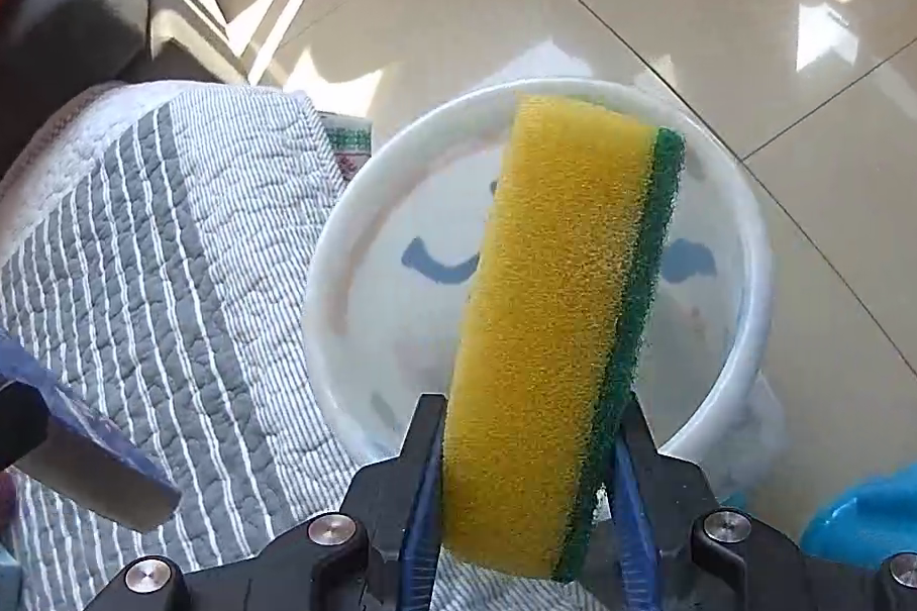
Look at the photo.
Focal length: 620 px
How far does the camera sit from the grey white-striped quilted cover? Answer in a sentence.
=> From the viewpoint of this photo, the grey white-striped quilted cover is 358 millimetres away.
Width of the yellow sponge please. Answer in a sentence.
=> A grasp on the yellow sponge requires a jaw opening of about 31 millimetres.
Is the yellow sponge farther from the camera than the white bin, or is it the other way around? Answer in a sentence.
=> Comparing how far the yellow sponge and the white bin are from the camera, the farther is the white bin.
